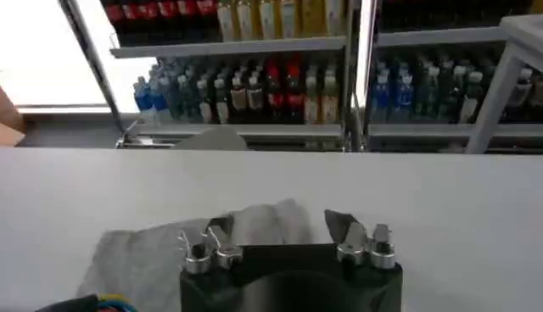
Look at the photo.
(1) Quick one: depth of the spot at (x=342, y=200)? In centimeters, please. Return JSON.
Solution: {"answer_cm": 25.8}
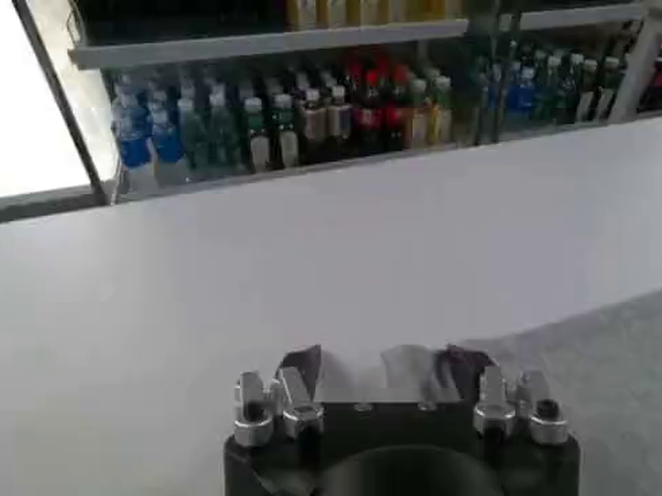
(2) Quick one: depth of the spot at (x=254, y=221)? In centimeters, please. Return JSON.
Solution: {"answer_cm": 33.0}
